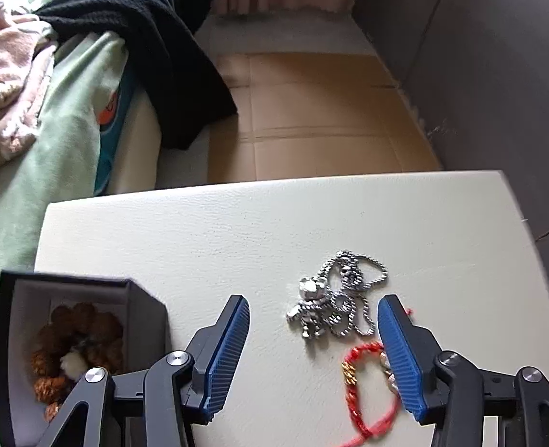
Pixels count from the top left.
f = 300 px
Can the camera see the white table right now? Yes.
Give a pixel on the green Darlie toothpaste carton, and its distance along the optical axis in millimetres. I don't see the green Darlie toothpaste carton anywhere in the frame.
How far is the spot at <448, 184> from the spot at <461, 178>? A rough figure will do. 19 mm.
